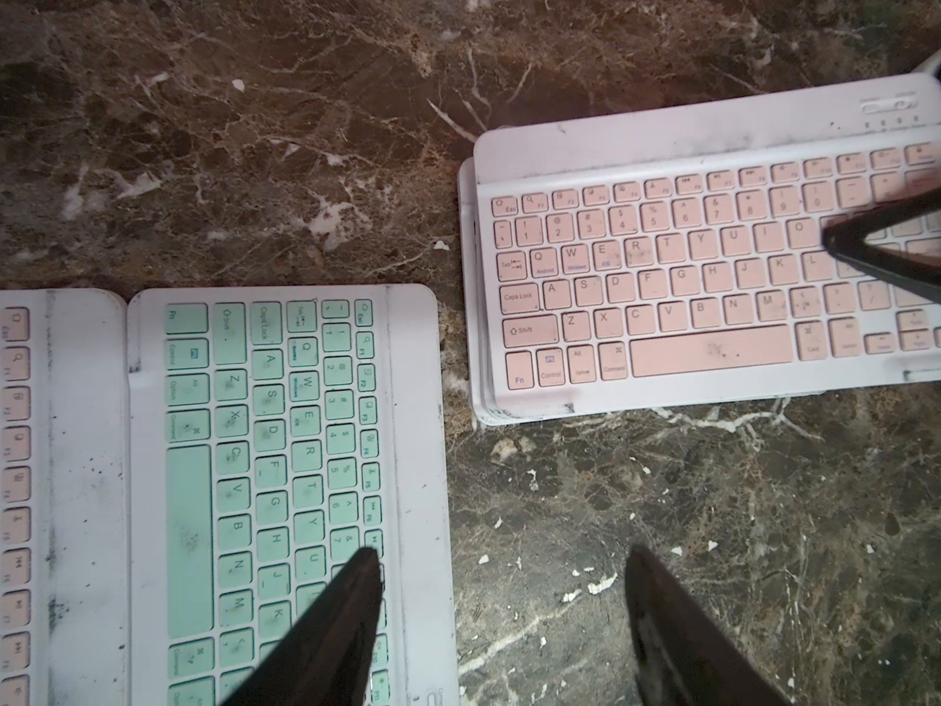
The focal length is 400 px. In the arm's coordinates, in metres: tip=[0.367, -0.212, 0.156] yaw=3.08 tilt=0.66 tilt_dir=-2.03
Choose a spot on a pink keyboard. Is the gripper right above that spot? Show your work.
Pink keyboard: at (677, 275)
Where the gripper would land: (433, 473)
Gap right in the picture ≈ 0.122 m
Gap up in the picture ≈ 0.100 m
Picture right, in the arm's axes = (cos(yaw), sin(yaw)) = (cos(3.08), sin(3.08)) = (-0.998, 0.062)
Picture up, in the arm's axes = (-sin(yaw), cos(yaw)) = (-0.062, -0.998)
Move = gap right * picture right + gap up * picture up = 0.122 * (-0.998, 0.062) + 0.100 * (-0.062, -0.998) = (-0.128, -0.092) m
Target = tip + move = (0.367, -0.212) + (-0.128, -0.092) = (0.239, -0.304) m
Distance to move = sqrt((-0.128)^2 + (-0.092)^2) = 0.158 m
Lined up (within 0.02 m)? 0.158 >= 0.02, so no
